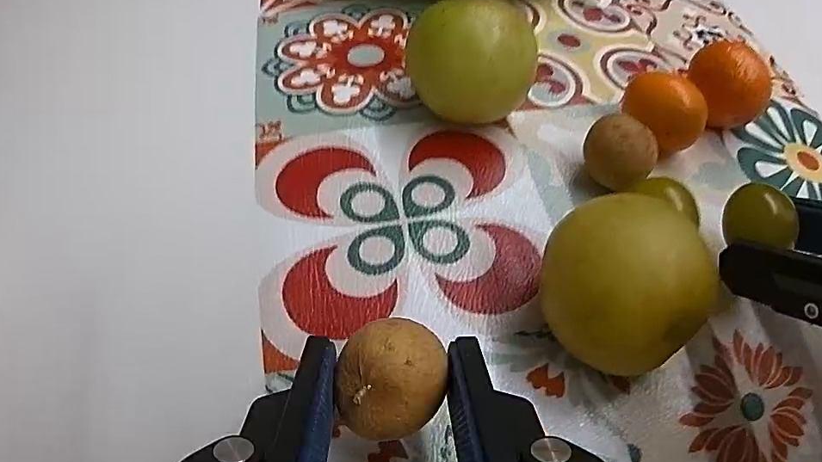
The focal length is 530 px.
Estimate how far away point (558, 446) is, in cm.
7.8
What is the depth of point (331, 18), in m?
0.246
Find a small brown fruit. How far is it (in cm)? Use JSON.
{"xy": [392, 377], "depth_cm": 10.5}
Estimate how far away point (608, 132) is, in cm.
17.0
